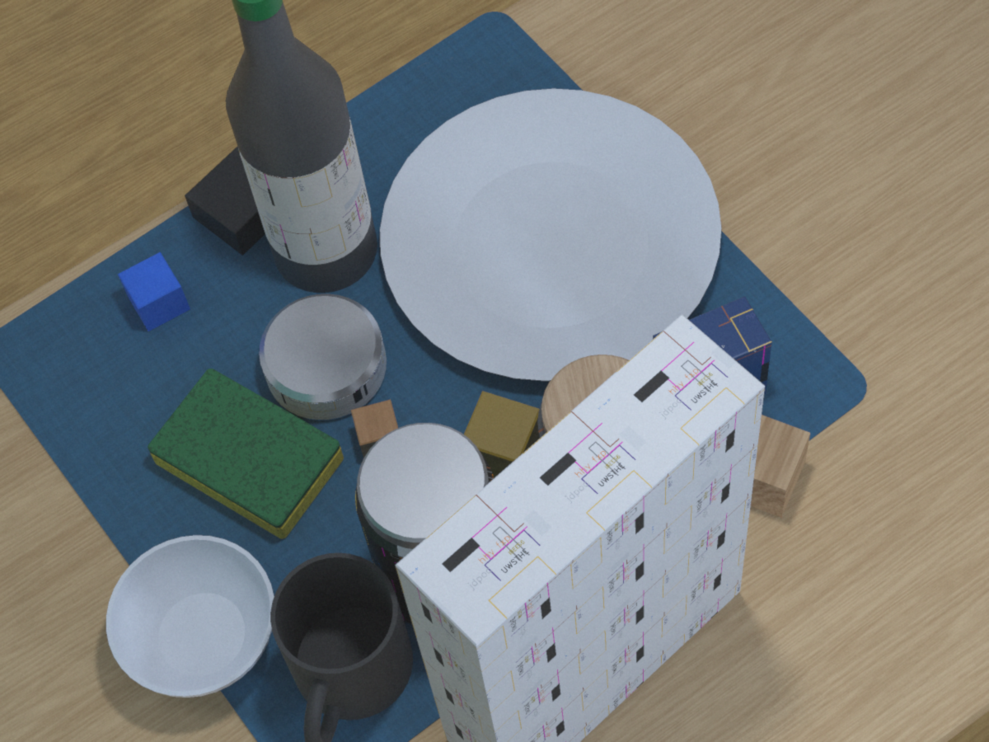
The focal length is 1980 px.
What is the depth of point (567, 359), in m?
1.358
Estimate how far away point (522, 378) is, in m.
1.345
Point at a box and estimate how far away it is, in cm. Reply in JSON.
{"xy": [592, 549], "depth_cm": 100.2}
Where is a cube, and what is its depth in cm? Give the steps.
Position in the image: (373, 423)
Edges: (357, 434), (396, 423)
Size in the image = sqrt((396 - 357)^2 + (434 - 423)^2) = 41 px
Actual size: about 2.8 cm
Distance from the camera = focal length * actual size / size in the image = 1980 * 2.8 / 41 = 135.2 cm
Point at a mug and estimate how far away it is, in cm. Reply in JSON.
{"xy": [339, 633], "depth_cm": 128.9}
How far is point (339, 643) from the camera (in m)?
1.286
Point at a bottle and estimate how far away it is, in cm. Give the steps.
Position in the image: (299, 153)
Edges: (241, 155), (352, 130)
Size in the image = sqrt((352 - 241)^2 + (155 - 130)^2) = 114 px
Actual size: about 7.4 cm
Distance from the camera = focal length * actual size / size in the image = 1980 * 7.4 / 114 = 128.5 cm
